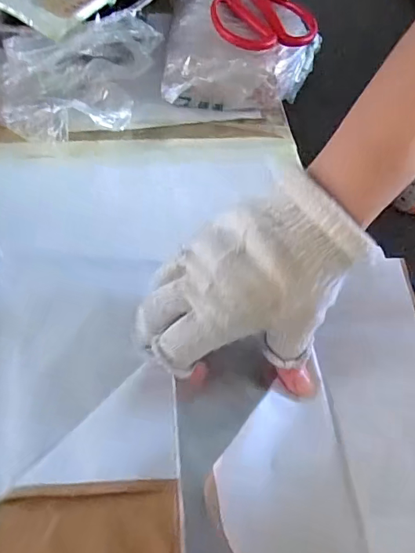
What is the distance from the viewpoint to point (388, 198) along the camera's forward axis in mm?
265

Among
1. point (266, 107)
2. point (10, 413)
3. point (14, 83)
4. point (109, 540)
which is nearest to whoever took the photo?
point (109, 540)

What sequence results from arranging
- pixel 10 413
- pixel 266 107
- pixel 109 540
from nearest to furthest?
1. pixel 109 540
2. pixel 10 413
3. pixel 266 107

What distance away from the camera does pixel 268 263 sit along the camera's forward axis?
0.254 m

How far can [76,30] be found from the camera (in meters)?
0.404

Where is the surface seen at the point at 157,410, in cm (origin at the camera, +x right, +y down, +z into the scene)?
(-3.1, 8.5, 29.5)

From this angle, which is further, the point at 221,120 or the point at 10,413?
the point at 221,120

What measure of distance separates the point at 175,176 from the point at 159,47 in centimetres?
12.6

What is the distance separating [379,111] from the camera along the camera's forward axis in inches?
10.70

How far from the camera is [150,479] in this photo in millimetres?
271

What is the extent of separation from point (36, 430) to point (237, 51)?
0.354 metres

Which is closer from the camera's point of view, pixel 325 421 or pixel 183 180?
pixel 325 421

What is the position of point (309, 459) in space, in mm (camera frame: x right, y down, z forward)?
(62, 111, 279)

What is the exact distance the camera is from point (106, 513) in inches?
10.19

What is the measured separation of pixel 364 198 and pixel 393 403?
139 millimetres

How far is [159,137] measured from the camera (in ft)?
1.465

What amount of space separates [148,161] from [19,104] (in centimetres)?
12.5

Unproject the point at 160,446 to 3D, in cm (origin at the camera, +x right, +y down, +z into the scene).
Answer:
(-2.8, 10.4, 28.5)

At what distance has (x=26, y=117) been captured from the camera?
42.0 cm

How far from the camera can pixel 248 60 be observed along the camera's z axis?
0.424 m

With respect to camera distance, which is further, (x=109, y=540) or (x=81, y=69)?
(x=81, y=69)

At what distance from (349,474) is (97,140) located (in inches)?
13.80

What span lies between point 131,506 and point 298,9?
455mm
